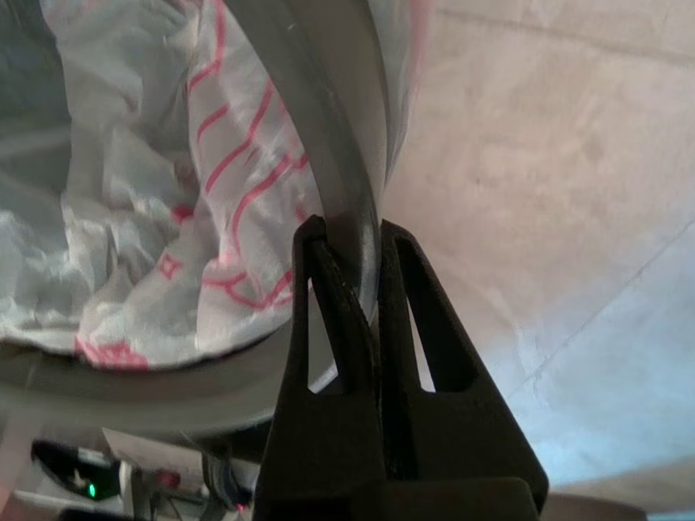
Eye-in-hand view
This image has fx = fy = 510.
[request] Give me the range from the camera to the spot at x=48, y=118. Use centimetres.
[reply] 20 cm
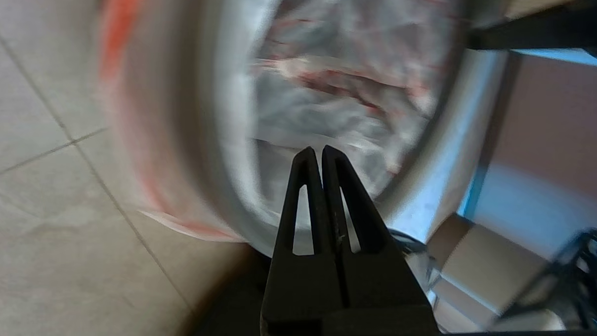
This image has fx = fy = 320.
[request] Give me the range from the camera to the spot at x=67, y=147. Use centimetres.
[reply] 36 cm
